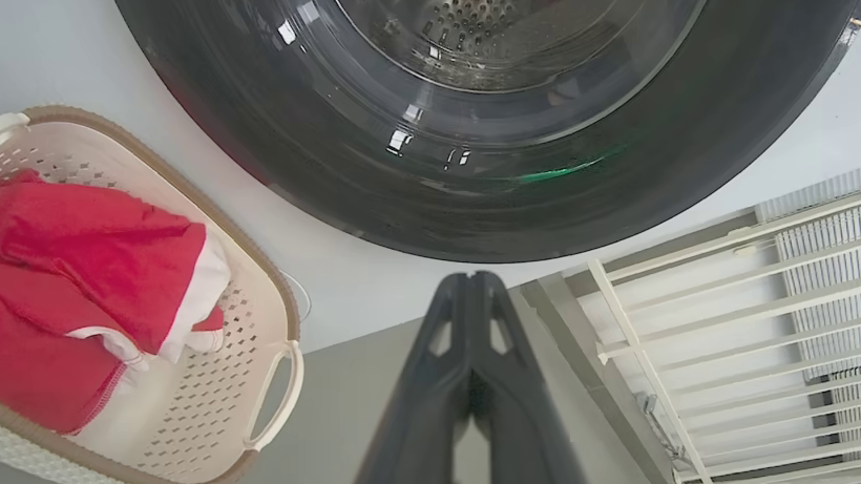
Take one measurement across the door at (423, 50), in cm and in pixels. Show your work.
Real size ≈ 48.2 cm
Opposite edges: (141, 50), (846, 50)
Apparent size = 846 - 141 = 705 px
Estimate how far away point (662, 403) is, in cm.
213.9
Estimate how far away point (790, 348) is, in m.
1.94
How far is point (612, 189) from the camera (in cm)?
42.1
